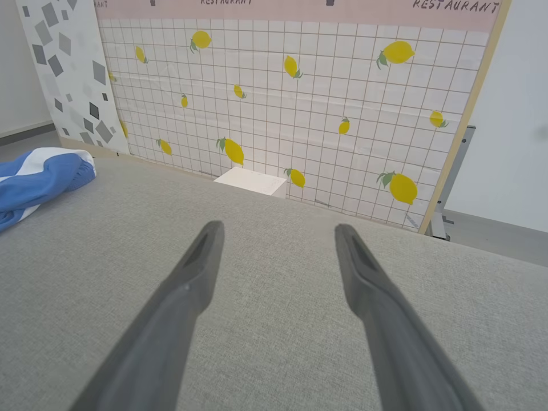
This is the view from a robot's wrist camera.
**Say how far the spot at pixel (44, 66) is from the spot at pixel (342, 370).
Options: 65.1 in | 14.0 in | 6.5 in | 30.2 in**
65.1 in

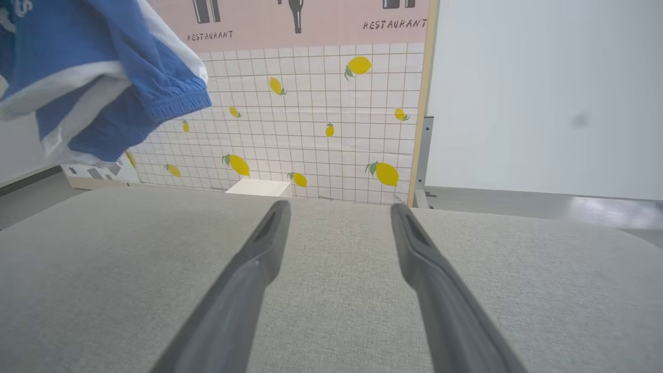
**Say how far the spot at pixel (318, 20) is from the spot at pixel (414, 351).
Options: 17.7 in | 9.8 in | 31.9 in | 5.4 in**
31.9 in

